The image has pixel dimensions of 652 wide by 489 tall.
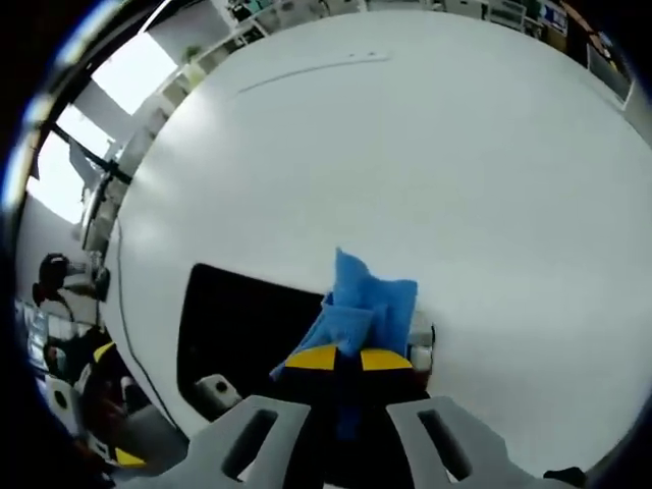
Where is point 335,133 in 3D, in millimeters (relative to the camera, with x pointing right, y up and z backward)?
(-2, 117, -195)

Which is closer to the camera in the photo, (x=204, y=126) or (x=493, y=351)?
(x=493, y=351)

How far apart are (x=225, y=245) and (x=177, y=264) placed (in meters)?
0.089

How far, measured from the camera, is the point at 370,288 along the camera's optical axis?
0.111 metres

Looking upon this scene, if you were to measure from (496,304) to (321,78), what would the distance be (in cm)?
34.6

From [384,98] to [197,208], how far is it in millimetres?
261

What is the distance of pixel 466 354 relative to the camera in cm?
11.1

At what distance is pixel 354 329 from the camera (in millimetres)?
99

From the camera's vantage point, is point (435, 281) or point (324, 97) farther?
point (324, 97)

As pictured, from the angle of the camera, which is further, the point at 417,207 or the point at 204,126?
the point at 204,126

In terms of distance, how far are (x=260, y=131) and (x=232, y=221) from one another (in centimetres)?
12.9

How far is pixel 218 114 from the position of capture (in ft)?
1.004

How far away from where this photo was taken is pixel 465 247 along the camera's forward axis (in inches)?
5.20

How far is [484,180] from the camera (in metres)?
0.140

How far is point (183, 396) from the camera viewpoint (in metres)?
0.152

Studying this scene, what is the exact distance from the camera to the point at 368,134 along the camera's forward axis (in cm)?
18.4

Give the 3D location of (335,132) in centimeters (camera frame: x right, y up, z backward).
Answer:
(-0.2, 11.8, -19.6)
